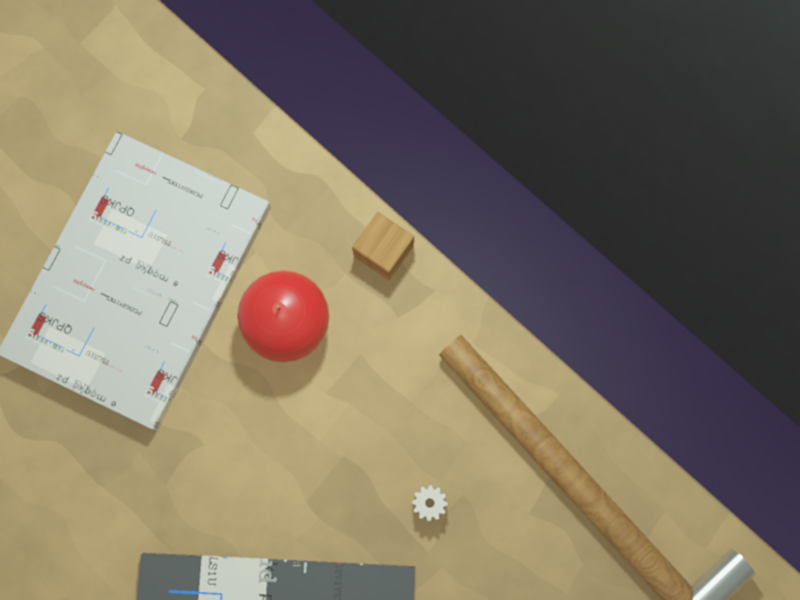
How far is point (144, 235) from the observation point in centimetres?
100.4

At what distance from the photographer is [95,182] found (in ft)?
3.323

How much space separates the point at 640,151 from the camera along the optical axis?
1.518 metres

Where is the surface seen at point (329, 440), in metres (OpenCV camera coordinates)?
(-0.057, 0.113, 0.992)

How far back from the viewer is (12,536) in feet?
3.214

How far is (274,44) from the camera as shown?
2.044m

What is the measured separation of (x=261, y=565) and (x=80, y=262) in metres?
0.284

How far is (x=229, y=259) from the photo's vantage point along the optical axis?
100.0 cm

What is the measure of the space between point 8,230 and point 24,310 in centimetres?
7.7

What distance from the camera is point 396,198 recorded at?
199.5cm

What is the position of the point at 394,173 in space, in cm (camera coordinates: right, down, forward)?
(-0.9, -20.5, 200.2)

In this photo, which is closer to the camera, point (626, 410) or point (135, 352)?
point (135, 352)

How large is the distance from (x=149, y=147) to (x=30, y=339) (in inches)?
7.22

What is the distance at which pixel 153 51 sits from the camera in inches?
41.51

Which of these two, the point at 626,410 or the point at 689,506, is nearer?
the point at 689,506

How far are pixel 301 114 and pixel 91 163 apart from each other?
1.008 meters

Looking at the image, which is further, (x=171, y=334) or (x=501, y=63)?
(x=501, y=63)

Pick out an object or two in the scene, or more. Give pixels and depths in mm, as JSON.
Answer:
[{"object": "cube", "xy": [383, 246], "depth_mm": 985}, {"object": "book", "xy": [135, 280], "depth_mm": 998}]
